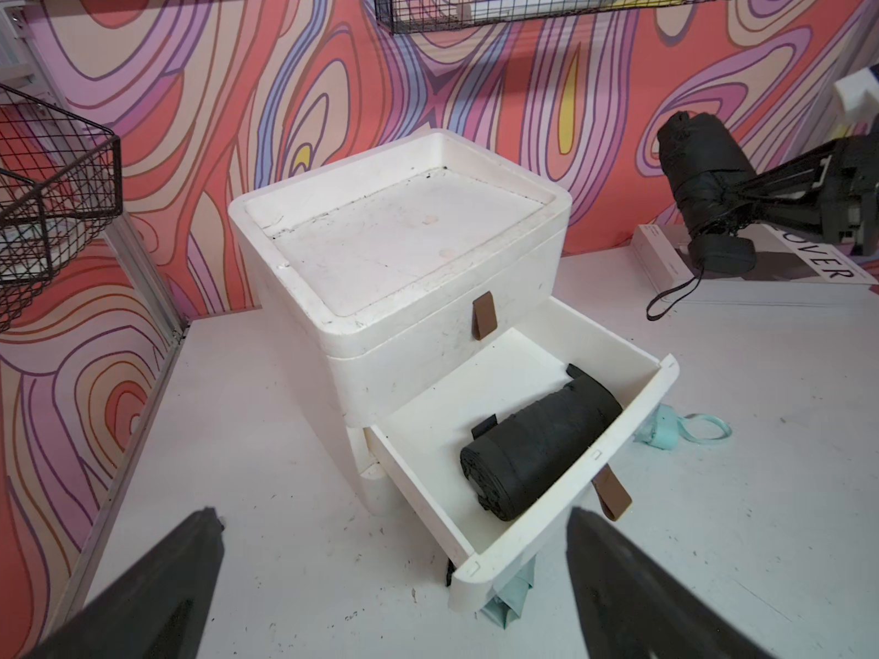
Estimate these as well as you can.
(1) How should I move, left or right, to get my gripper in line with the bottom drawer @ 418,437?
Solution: right
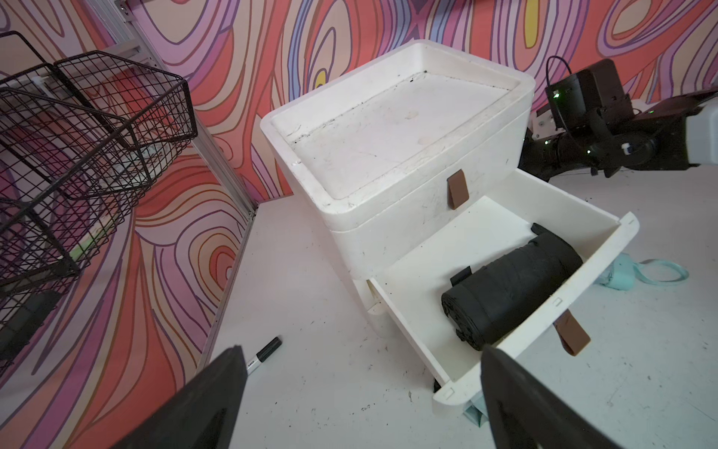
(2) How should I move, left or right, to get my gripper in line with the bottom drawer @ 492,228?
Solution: right
